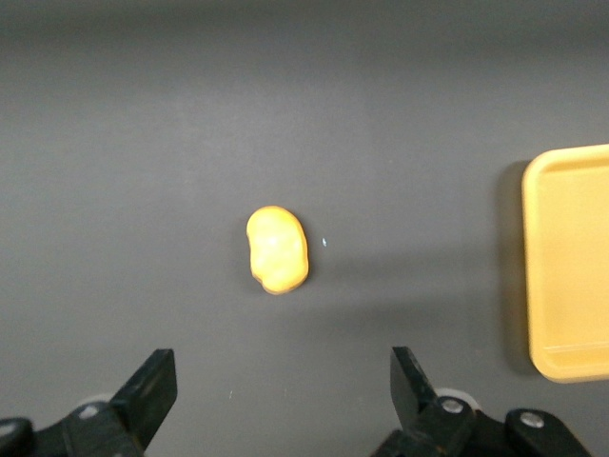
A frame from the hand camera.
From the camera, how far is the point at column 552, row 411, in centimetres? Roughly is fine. ~45 centimetres
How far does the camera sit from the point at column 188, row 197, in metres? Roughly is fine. ~0.42 metres
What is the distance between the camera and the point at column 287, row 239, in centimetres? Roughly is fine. ~38 centimetres
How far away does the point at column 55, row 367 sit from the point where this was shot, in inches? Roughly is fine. ~17 inches
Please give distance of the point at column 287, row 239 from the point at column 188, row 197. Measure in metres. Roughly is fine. ~0.13 metres
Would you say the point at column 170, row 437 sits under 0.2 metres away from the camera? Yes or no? No
